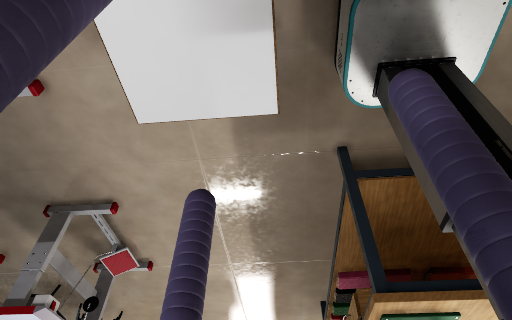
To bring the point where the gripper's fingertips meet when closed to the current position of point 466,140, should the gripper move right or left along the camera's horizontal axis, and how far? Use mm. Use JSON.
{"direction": "right", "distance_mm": 65}

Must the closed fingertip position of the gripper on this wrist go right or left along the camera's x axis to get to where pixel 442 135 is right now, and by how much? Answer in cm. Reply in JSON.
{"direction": "right", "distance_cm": 6.0}

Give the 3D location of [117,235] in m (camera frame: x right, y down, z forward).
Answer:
(-1.020, 0.556, 2.368)

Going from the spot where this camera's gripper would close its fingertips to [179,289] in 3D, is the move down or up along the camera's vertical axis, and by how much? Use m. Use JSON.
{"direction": "down", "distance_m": 0.080}

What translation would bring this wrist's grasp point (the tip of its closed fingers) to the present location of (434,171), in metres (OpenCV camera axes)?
(0.057, 0.030, -0.045)

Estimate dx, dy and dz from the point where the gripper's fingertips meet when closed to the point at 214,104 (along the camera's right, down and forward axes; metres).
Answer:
(-0.102, -0.117, 0.695)

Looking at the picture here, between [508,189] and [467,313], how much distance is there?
143.3cm

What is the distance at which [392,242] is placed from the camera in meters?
1.95

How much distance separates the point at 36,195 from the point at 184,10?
76.58 inches

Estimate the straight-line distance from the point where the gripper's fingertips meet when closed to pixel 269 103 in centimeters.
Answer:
70.3

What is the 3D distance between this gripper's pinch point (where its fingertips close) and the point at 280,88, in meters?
1.41

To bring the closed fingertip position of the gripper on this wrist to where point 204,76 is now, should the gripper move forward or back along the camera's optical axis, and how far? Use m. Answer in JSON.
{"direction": "forward", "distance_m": 0.639}

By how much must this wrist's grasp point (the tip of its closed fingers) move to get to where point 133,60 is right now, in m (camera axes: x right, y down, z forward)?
(-0.280, -0.206, 0.612)

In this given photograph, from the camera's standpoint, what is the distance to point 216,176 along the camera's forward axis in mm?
1924

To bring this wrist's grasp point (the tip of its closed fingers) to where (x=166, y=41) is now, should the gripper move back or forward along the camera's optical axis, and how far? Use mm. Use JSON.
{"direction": "forward", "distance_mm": 580}

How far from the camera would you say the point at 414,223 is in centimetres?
181.6

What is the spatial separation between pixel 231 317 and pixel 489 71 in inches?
124.79

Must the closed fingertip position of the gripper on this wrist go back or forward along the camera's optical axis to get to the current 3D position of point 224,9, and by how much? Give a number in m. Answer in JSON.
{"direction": "forward", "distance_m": 0.532}

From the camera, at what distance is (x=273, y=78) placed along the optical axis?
2.560 feet

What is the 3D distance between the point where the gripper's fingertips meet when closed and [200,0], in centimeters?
61.0
